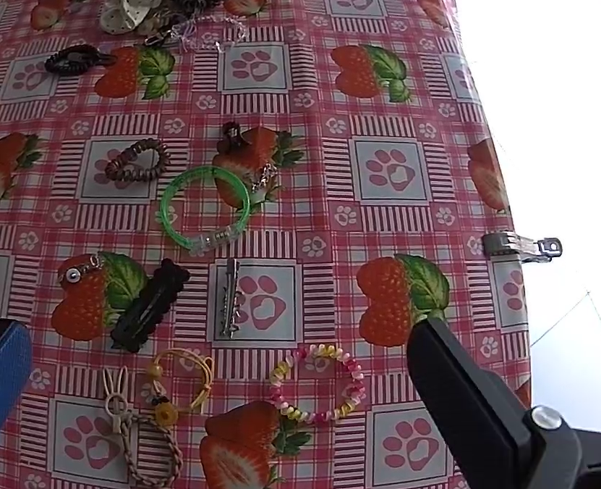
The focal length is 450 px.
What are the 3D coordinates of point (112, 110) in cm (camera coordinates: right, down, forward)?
(-18.7, -13.4, 40.5)

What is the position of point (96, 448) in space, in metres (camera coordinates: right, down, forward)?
(-0.153, 0.168, 0.303)

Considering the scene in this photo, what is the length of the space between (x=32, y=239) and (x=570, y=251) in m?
1.265

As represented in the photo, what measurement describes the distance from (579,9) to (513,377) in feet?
6.346

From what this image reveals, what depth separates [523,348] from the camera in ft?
1.217

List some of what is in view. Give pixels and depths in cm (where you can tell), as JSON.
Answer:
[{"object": "green bangle", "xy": [206, 204]}, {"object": "braided bunny bracelet", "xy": [143, 442]}, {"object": "brown bracelet", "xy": [137, 159]}, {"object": "pastel bead bracelet", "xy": [320, 395]}, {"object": "silver clip", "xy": [228, 301], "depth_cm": 34.8}, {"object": "black hair clip", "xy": [150, 304], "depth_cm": 34.3}]

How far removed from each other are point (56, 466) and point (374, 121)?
43.1cm

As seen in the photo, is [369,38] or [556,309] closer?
[369,38]

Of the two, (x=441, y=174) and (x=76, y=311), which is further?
(x=441, y=174)

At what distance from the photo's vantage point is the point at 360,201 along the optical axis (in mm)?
399

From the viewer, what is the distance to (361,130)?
1.398ft

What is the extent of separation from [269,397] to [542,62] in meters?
1.540

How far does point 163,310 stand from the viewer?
0.344 metres

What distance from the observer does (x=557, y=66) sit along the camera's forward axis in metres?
1.341

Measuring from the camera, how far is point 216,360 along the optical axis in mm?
339

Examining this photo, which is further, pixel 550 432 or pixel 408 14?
pixel 408 14

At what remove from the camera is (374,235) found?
0.390 metres

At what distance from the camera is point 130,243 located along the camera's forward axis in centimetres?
36.2
